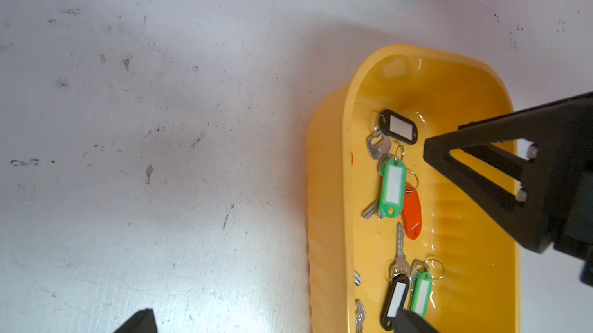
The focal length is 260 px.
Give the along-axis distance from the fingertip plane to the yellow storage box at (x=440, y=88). 15.3 centimeters
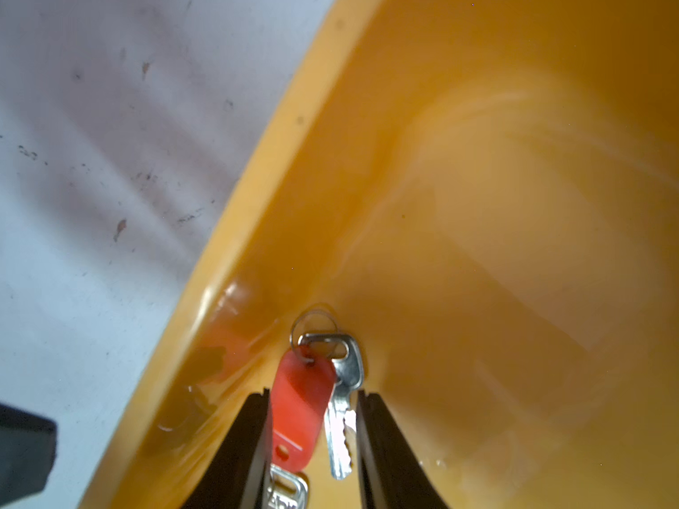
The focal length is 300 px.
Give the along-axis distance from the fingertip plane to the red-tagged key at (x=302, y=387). 0.9 centimeters
